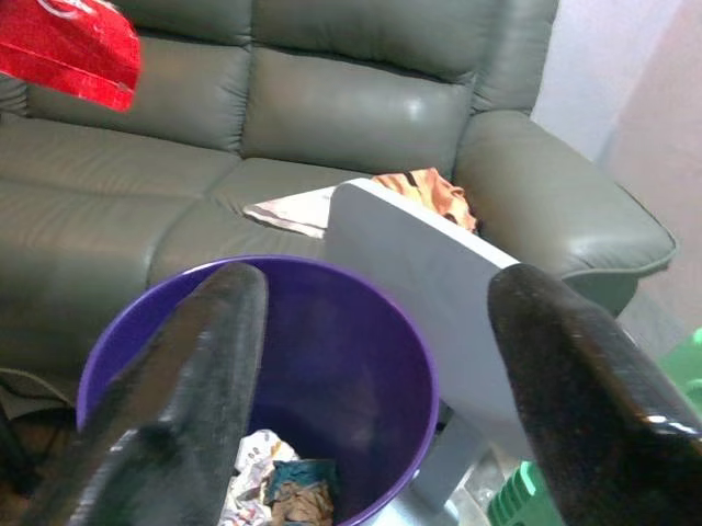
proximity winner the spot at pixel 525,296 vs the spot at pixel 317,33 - the spot at pixel 525,296
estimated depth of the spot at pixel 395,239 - 506 mm
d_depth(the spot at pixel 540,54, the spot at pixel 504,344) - 950 mm
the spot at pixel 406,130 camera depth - 1009 mm
